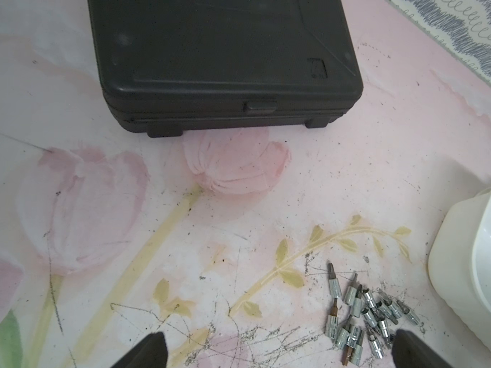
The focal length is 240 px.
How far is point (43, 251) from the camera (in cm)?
18.0
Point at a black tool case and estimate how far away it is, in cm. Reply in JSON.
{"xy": [201, 63], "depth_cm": 18.4}
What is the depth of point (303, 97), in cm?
22.2
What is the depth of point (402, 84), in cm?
36.6
